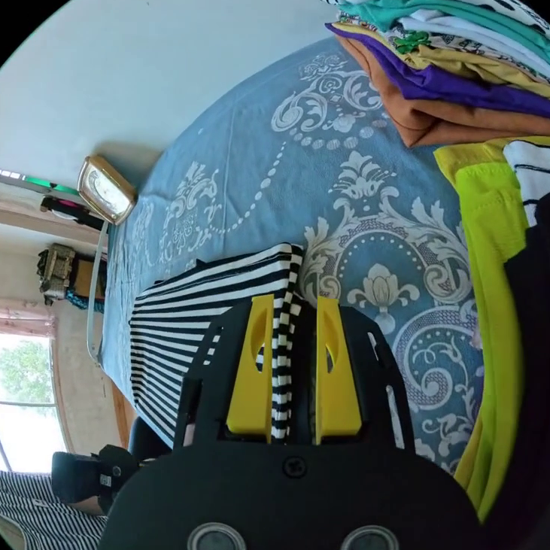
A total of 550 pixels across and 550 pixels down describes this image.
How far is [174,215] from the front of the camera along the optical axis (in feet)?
2.136

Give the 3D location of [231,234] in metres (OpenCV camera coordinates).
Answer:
(-0.088, -0.082, 0.420)

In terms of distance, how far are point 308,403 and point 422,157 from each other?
0.349 meters

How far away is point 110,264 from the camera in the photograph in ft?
4.374

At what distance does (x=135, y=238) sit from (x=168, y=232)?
19.10 inches

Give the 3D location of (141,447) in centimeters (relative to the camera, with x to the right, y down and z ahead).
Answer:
(-51.9, 59.9, 51.9)

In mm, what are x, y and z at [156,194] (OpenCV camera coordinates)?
(-529, -369, 846)

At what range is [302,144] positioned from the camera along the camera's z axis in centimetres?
35.4

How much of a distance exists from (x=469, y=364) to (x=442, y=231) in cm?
14.6

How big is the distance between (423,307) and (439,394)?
0.312 ft

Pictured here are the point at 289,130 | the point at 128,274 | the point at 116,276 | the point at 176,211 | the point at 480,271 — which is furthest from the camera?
the point at 116,276

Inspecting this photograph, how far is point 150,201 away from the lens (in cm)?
89.7

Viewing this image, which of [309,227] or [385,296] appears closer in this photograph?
[385,296]

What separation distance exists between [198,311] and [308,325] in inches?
10.50

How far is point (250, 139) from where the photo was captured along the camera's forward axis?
18.43 inches

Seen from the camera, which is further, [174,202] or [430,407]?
[174,202]

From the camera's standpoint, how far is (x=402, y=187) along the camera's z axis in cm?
22.5

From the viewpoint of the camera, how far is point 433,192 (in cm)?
20.0

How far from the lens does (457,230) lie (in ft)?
0.578

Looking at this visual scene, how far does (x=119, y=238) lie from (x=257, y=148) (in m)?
1.328

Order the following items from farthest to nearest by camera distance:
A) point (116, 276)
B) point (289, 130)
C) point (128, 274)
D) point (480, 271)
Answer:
point (116, 276)
point (128, 274)
point (289, 130)
point (480, 271)

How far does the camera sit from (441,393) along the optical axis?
0.148m

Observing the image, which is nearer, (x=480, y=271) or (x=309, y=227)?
(x=480, y=271)
